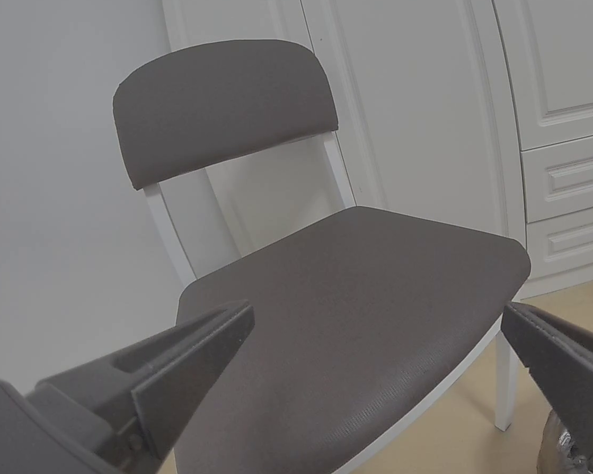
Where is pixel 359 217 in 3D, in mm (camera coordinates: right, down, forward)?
(108, -33, 472)

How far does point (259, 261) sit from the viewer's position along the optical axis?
44.8cm

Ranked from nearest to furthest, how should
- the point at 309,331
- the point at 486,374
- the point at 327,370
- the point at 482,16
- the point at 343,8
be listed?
1. the point at 327,370
2. the point at 309,331
3. the point at 482,16
4. the point at 343,8
5. the point at 486,374

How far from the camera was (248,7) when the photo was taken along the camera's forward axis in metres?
0.508

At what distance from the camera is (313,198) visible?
26.79 inches

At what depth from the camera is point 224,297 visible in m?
0.384

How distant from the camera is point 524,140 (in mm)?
420

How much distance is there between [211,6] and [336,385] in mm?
788

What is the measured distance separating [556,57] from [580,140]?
196 millimetres

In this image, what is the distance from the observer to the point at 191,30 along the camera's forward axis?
1.935 feet

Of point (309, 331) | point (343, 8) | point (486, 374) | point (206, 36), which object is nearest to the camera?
point (309, 331)

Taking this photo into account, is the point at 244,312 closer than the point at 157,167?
Yes

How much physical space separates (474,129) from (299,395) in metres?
0.556

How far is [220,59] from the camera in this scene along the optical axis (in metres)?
0.415

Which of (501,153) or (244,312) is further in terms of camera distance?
(501,153)

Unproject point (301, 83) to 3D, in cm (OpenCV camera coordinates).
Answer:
(-0.1, -27.8, 46.0)

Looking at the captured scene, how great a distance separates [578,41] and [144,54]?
124.1 cm

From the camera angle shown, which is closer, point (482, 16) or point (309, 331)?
point (309, 331)

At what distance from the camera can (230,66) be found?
1.381 feet

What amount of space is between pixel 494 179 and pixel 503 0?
393mm

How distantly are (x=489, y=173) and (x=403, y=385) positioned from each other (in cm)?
51.9

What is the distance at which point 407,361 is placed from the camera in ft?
0.635

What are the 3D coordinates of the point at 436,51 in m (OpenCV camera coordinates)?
(0.265, -0.365, 0.409)
